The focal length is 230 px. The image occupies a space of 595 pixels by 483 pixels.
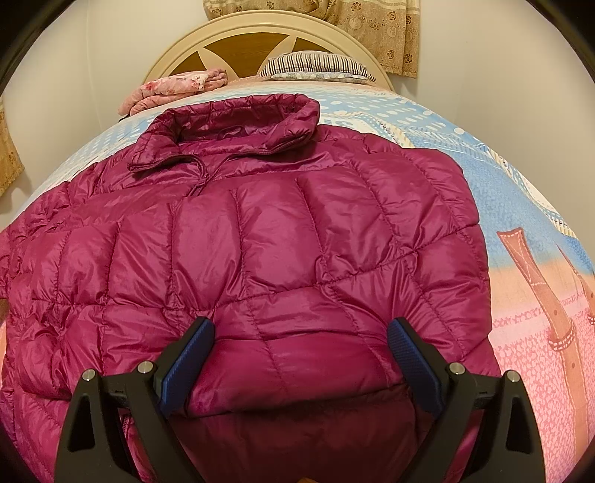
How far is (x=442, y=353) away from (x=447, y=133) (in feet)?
1.720

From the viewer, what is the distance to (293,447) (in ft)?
0.221

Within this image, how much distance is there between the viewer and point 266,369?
86mm

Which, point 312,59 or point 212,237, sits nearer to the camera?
point 212,237

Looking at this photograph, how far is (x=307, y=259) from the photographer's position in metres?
0.113

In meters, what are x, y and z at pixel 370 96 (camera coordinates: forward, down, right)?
(0.610, -0.539, 0.240)

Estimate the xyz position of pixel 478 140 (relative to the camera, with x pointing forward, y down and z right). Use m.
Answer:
(0.403, -0.300, 0.465)

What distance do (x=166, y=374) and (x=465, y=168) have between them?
0.399 meters

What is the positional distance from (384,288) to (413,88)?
174.3 cm

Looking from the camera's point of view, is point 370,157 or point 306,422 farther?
point 370,157

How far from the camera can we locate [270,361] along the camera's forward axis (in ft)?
0.292

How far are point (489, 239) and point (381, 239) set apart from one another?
0.452 feet

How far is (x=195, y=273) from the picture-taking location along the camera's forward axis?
109 mm

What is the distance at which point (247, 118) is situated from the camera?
0.245 metres

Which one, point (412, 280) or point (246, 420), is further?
point (412, 280)

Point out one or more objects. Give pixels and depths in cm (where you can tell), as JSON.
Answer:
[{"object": "folded pink blanket", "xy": [174, 87], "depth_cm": 71.8}, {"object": "bedsheet", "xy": [520, 208]}, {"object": "cream headboard", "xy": [260, 41]}, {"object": "magenta quilted puffer jacket", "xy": [260, 230], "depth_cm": 12.1}, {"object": "striped pillow", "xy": [316, 65], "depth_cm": 87.6}]

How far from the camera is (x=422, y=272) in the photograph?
107mm

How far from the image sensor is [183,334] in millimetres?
84
